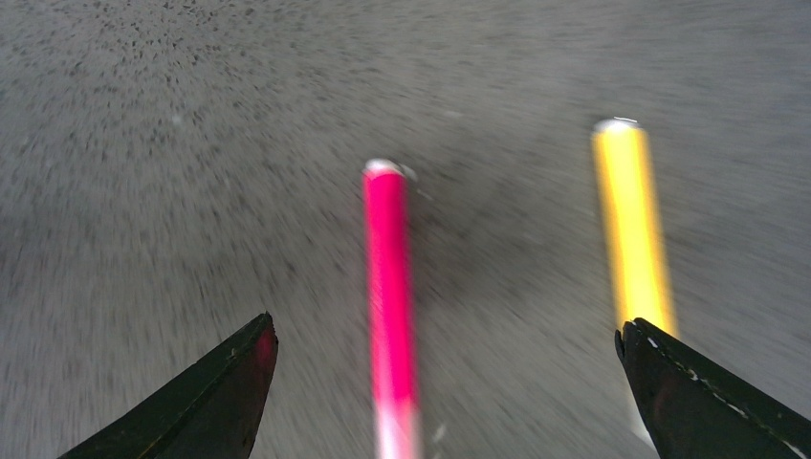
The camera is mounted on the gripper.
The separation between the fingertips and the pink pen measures 3 inches.
